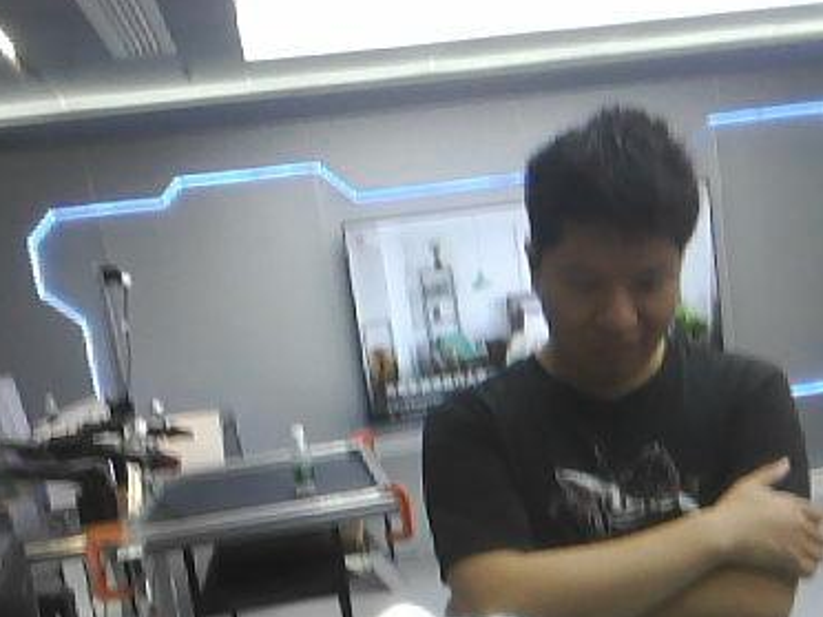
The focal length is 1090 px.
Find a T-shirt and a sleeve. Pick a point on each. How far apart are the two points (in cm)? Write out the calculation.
T-shirt: pixel (532, 463), depth: about 105.2 cm
Sleeve: pixel (478, 514), depth: about 101.0 cm
Difference across the image: about 7.0 cm
Depth difference = 105.2 - 101.0 = 4.2 cm
Distance = sqrt(difference across the image^2 + depth difference^2) = sqrt(7.0^2 + 4.2^2) = 8.2 cm
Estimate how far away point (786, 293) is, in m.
5.46
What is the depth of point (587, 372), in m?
1.04
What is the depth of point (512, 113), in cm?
555.8
